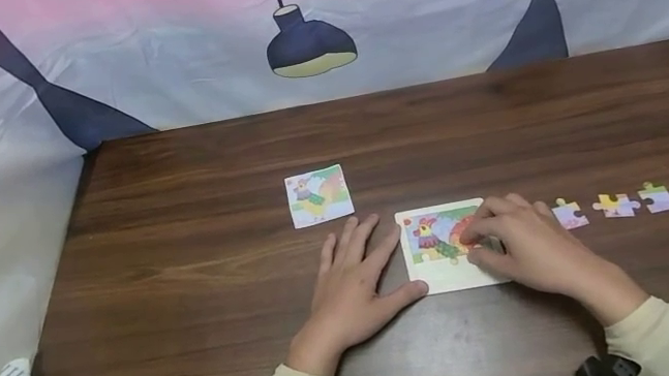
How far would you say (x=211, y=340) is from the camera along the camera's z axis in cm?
58.1

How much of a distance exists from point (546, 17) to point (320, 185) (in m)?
0.376

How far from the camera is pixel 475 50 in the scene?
2.061ft

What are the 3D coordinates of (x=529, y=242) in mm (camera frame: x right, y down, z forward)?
(183, 55, 470)

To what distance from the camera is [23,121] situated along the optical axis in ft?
1.922

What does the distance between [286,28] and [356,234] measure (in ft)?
0.921

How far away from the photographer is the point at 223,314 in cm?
59.1

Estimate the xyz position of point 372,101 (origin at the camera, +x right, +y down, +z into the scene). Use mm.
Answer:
(57, -140, 703)

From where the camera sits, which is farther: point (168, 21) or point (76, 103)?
point (76, 103)

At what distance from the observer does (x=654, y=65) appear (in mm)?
656

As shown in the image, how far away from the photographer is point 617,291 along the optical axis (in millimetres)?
443

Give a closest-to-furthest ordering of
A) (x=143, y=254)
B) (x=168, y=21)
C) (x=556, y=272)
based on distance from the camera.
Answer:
(x=556, y=272) → (x=168, y=21) → (x=143, y=254)

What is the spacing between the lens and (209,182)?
27.23 inches

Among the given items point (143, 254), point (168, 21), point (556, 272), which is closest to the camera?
point (556, 272)

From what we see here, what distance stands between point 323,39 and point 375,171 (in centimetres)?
20.2

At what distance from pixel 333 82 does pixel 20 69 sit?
14.75 inches

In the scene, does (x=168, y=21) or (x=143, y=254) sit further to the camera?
(x=143, y=254)

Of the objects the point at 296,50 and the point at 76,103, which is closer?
the point at 296,50

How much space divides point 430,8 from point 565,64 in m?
0.259

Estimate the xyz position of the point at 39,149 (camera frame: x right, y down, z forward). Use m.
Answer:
(-0.379, -0.055, 0.626)

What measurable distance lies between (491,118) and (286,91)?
28.7 cm

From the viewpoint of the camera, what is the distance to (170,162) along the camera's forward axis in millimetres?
719

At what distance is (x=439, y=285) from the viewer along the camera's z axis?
0.563 metres
